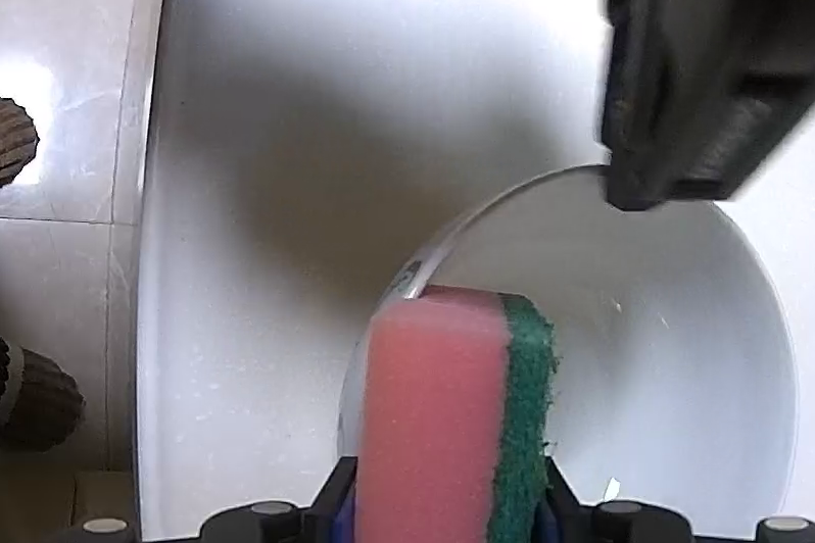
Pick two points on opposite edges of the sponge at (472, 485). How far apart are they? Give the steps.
Physical size ≈ 2.8 cm
Edge pixels: (358, 476), (541, 491)
Size in the image = √((541 − 358)² + (491 − 476)²) = 184 px
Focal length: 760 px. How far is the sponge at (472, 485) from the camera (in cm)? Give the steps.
Depth = focal length × physical size ÷ size in the image = 760 × 2.8 ÷ 184 = 11.6 cm
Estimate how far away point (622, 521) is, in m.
0.097
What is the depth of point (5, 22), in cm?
84.5
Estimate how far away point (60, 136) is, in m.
0.888
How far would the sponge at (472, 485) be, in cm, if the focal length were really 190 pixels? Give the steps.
Depth = focal length × physical size ÷ size in the image = 190 × 2.8 ÷ 184 = 2.9 cm
